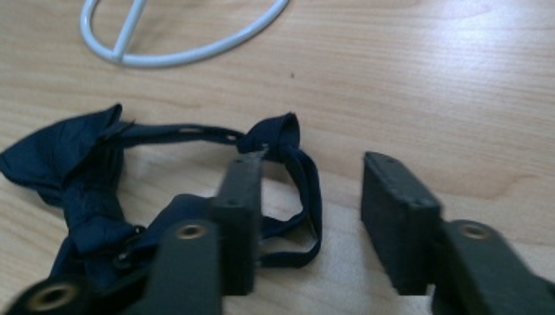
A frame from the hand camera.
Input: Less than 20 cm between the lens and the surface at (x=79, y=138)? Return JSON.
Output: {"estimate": true}
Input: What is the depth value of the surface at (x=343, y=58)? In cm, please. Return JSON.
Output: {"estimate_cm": 15.6}
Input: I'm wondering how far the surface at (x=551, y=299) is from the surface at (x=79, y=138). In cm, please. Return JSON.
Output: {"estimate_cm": 14.9}
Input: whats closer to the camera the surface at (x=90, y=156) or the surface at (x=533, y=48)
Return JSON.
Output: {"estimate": "surface at (x=90, y=156)"}
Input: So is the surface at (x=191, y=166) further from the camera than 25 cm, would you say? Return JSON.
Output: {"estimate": false}
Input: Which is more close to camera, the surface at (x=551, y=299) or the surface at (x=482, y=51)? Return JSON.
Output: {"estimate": "surface at (x=551, y=299)"}
